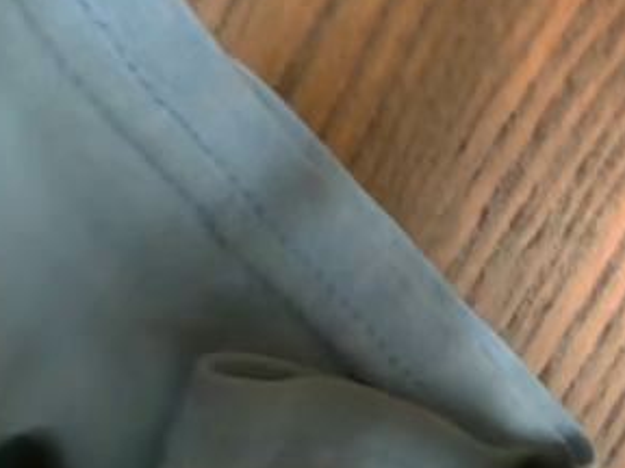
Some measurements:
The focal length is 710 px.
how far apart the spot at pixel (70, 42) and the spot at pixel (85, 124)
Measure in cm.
Roughly 1.0 centimeters.

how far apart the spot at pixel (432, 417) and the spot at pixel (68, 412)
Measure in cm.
Roughly 4.9 centimeters.

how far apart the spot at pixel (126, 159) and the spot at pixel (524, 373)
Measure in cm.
Roughly 6.2 centimeters.

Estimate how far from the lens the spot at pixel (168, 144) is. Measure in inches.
3.5 inches from the camera.

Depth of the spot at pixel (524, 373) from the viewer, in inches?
I'd estimate 3.9 inches.

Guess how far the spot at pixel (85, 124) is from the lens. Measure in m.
Roughly 0.088 meters.

